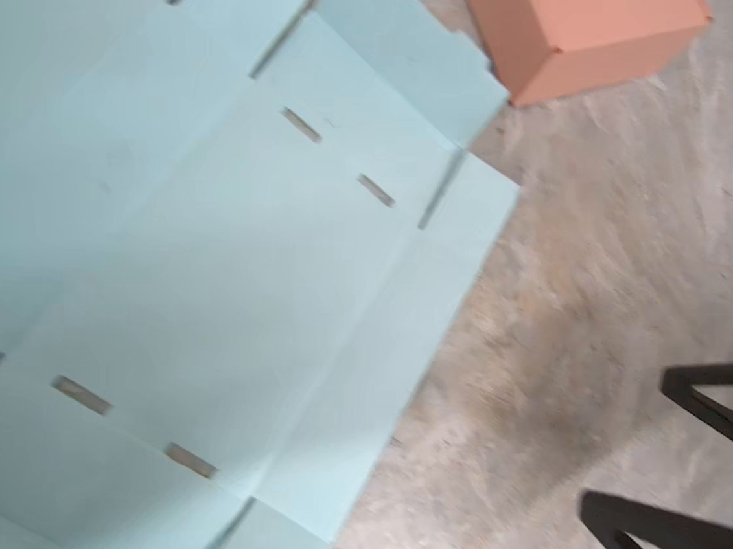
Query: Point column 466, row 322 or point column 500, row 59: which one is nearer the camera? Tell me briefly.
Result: Point column 466, row 322 is closer.
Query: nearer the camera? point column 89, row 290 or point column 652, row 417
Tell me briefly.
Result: The closer one is point column 89, row 290.
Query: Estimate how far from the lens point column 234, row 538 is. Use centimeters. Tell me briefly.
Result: I'd say 17.5 centimeters.
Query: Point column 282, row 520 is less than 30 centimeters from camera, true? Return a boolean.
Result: true
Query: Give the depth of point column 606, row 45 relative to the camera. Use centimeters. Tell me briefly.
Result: Depth: 25.2 centimeters.
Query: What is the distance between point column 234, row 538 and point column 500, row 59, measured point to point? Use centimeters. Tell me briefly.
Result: Approximately 27.5 centimeters.
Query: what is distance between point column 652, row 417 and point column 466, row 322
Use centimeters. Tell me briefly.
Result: 14.6 centimeters
